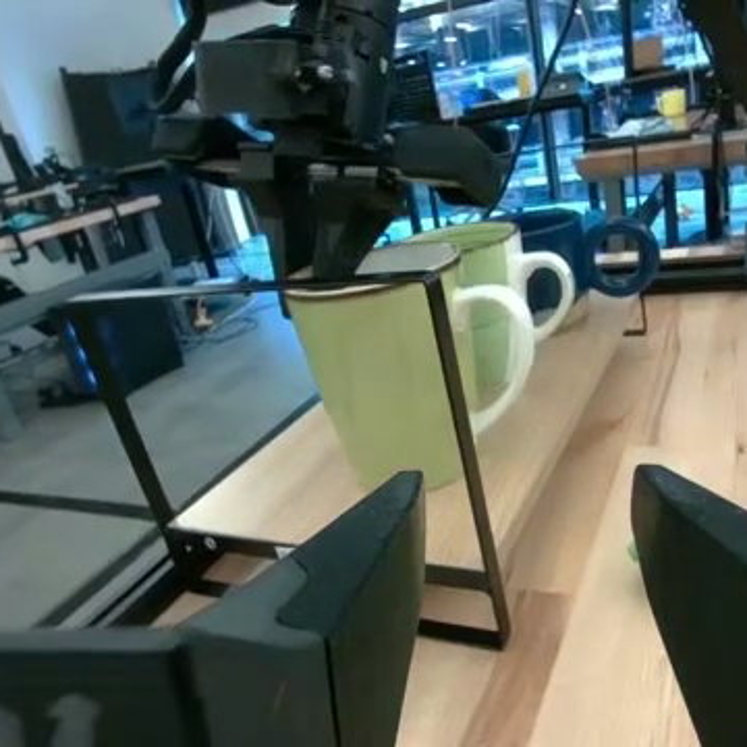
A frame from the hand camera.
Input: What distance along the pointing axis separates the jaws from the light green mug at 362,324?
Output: 0.211m
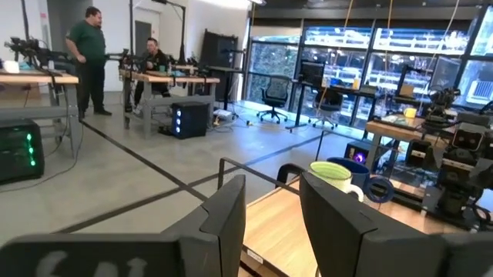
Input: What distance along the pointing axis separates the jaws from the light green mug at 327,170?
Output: 0.375m
